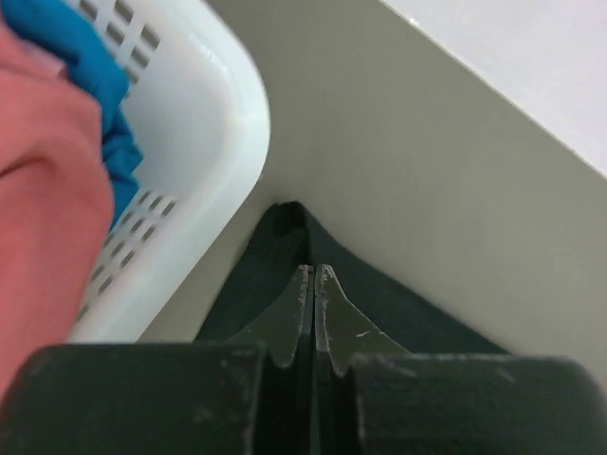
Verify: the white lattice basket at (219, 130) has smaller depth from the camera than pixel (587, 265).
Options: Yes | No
Yes

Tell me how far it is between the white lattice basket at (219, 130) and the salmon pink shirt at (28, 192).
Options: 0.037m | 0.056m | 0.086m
0.056m

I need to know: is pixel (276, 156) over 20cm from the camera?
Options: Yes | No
Yes

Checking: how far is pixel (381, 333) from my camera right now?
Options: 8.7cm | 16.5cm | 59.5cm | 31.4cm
8.7cm

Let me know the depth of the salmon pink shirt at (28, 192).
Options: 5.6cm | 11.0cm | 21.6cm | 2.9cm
11.0cm

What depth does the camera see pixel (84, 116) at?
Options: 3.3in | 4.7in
4.7in

